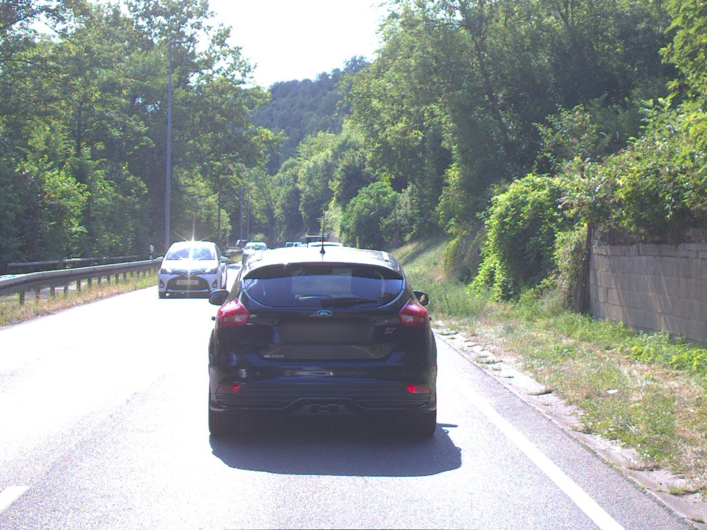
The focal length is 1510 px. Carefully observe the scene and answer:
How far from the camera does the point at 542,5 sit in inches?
1948

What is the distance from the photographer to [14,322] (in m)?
26.7

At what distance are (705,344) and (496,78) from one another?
32.0 meters

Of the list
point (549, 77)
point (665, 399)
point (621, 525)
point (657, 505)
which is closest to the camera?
point (621, 525)

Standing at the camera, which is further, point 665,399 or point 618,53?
point 618,53

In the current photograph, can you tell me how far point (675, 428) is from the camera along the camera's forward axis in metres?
11.8

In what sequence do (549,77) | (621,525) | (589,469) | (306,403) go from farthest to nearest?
(549,77) → (306,403) → (589,469) → (621,525)

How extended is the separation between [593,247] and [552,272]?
3.21m

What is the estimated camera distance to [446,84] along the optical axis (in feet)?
162

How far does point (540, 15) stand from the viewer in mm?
49783

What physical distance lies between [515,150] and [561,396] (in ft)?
114

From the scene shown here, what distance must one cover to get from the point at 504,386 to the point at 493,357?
3770mm

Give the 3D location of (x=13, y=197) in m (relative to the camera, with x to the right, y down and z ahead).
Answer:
(-9.67, -1.90, 42.97)

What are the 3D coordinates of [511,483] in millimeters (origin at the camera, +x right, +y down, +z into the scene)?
(1020, 1402, 9787)

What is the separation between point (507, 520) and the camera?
27.5 ft

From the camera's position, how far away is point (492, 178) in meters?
48.5

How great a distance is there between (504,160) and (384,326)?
38.1 meters

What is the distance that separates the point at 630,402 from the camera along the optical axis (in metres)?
13.0

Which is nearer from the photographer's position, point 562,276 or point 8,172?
point 562,276

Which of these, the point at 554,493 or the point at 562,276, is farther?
the point at 562,276

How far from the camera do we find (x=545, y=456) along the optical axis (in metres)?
10.9

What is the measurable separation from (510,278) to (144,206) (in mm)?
45230

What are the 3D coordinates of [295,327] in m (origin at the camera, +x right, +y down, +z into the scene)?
(-0.42, 0.46, 11.11)
